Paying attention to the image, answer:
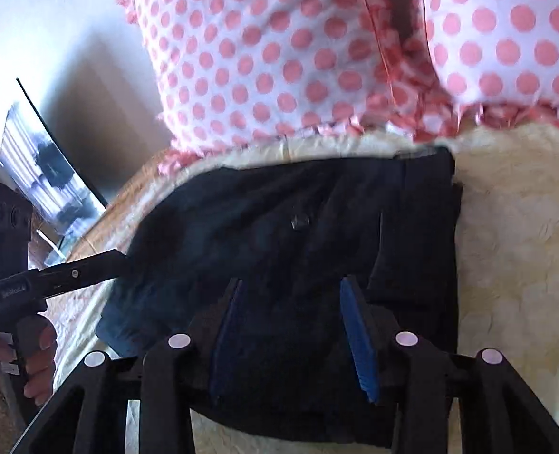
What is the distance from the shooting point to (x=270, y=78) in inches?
13.84

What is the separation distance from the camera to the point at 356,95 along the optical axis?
320mm

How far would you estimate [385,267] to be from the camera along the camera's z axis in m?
0.16

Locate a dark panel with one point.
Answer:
[46,158]

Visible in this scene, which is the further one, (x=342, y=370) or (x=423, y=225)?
(x=423, y=225)

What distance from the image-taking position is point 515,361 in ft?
0.36

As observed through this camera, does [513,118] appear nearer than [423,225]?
No

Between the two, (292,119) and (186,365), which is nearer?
(186,365)

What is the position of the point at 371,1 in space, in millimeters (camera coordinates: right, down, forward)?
(112, -279, 271)

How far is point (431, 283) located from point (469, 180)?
0.13 metres

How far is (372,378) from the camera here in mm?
69

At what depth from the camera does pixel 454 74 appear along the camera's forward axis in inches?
9.95

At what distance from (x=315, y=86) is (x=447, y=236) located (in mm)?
261

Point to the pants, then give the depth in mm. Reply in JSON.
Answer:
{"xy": [293, 210], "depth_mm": 238}

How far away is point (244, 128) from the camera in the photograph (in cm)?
42.0

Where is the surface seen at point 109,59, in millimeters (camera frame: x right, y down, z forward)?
(-465, -437, 594)

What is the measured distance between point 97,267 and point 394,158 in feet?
0.81

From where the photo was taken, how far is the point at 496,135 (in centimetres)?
22.5

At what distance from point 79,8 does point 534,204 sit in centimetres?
98.0
